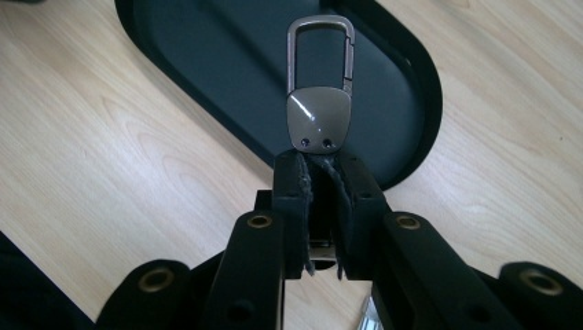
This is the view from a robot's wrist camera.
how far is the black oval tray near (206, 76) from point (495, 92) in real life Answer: 25.6 cm
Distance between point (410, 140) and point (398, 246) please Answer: 21.2 cm
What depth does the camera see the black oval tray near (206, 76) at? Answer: 26.1 cm
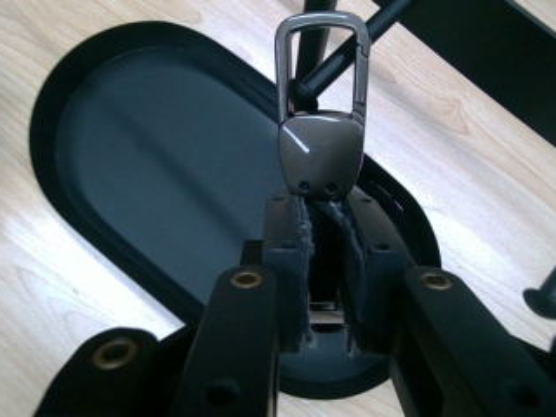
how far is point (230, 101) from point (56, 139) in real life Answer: 12.6 cm
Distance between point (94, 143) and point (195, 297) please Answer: 13.1 cm
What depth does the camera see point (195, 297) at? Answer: 26.0 cm
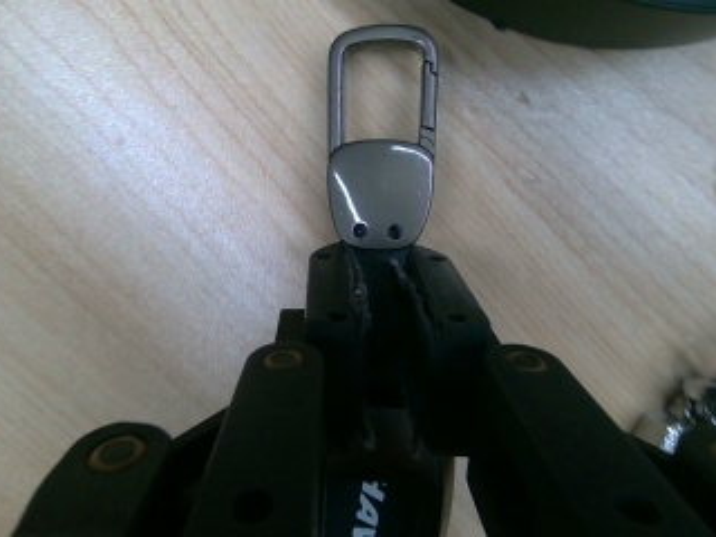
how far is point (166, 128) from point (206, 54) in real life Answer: 1.8 cm
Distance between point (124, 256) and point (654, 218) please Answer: 12.0 cm
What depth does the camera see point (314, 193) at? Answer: 10.8 cm
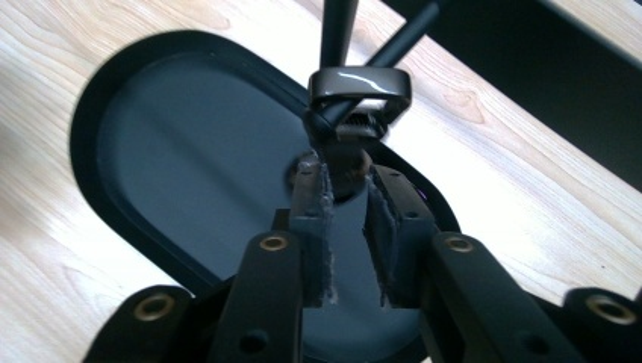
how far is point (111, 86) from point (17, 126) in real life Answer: 8.1 cm
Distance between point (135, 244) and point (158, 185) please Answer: 4.8 cm
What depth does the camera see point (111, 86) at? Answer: 24.2 cm
